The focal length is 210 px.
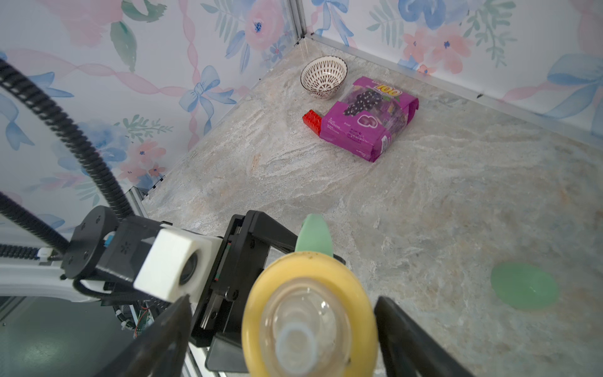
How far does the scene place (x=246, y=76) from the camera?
703mm

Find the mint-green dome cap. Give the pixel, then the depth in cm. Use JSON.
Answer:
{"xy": [524, 287], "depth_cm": 29.1}

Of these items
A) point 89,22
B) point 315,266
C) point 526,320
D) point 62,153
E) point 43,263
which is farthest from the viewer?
point 62,153

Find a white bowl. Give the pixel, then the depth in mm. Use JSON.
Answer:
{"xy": [324, 76], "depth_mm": 569}

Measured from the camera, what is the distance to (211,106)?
67.9cm

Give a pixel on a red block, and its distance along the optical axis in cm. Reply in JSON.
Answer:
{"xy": [311, 119], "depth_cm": 52.3}

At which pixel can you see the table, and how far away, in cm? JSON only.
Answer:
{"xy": [424, 202], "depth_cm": 40.0}

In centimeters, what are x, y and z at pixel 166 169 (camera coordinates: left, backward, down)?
(39.7, -68.8, -5.9)

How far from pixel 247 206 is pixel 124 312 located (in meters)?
0.350

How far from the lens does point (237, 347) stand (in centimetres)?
14.5

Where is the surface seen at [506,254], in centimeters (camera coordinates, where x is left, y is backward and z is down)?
(-35.0, -33.8, 9.8)

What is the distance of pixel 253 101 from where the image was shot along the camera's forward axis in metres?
0.641

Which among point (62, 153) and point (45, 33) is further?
point (62, 153)

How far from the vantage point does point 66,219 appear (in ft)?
1.885

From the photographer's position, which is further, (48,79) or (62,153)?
(62,153)

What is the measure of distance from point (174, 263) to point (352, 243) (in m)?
0.359

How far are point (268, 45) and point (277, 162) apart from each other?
417 mm

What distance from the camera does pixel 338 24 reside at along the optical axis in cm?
61.9

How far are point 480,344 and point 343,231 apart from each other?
0.244 metres

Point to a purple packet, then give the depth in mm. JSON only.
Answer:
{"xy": [368, 119], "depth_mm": 418}

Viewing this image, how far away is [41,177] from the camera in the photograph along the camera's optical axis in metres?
0.492

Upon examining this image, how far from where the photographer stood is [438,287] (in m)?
0.345
